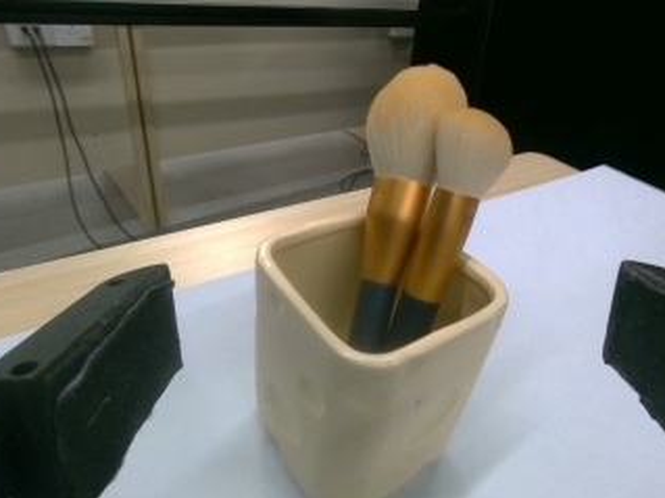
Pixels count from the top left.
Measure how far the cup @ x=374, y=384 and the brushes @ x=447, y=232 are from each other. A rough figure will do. 7 centimetres
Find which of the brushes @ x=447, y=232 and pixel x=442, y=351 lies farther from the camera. the brushes @ x=447, y=232
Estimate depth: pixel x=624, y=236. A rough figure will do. 44 centimetres
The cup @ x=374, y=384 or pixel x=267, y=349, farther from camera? pixel x=267, y=349
